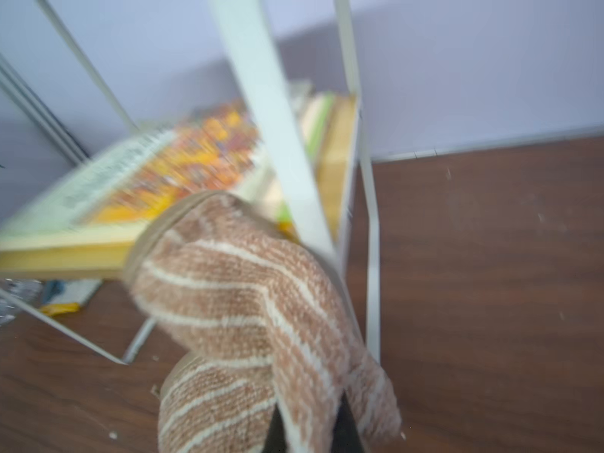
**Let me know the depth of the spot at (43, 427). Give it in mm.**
Estimated at 275 millimetres.

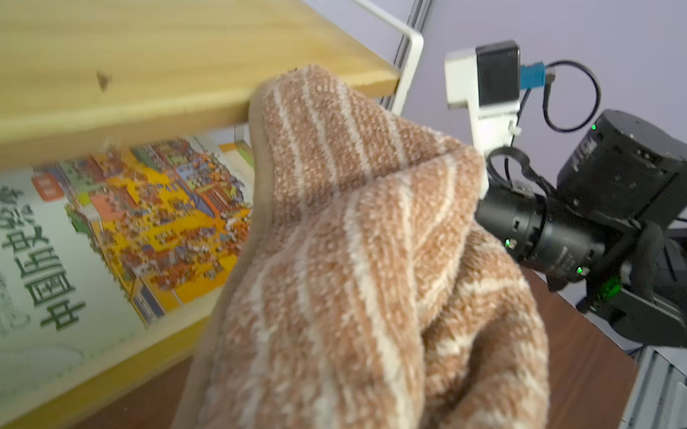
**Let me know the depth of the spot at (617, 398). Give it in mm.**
Estimated at 478 millimetres.

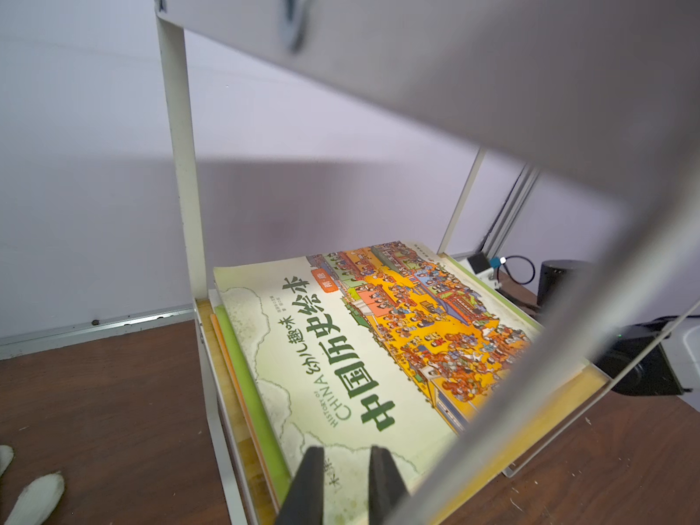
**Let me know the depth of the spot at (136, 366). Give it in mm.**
Estimated at 349 millimetres.

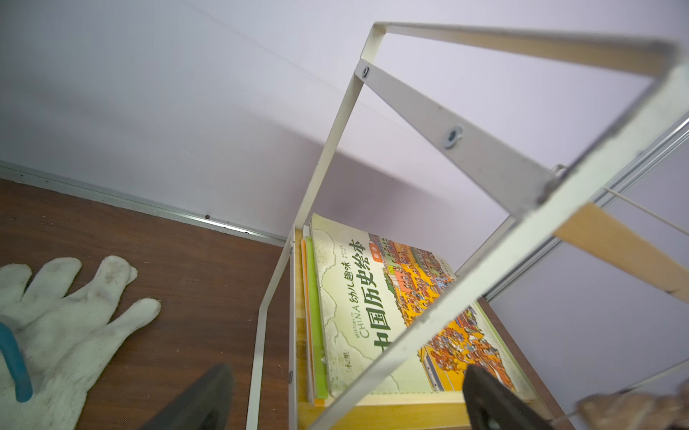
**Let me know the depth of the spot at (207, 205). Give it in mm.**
Estimated at 481 millimetres.

